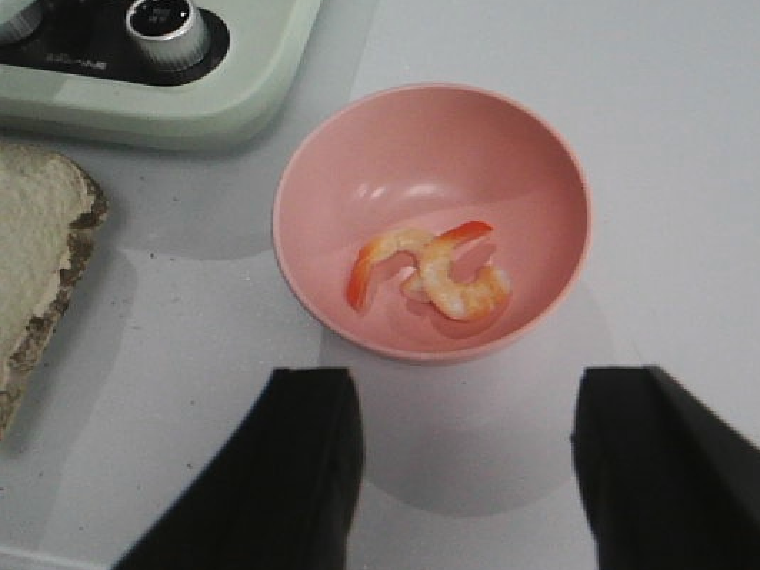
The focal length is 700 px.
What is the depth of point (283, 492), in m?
0.084
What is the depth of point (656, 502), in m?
0.084
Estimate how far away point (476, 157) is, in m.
0.340
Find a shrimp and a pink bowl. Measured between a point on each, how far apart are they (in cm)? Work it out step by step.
Shrimp: pixel (385, 246), depth: about 33.5 cm
Pink bowl: pixel (435, 157), depth: about 34.3 cm
Gap across the image: about 4.9 cm
Depth gap = 34.3 - 33.5 = 0.8 cm
Total distance = sqrt(gap across the image^2 + depth gap^2) = sqrt(4.9^2 + 0.8^2) = 5.0 cm
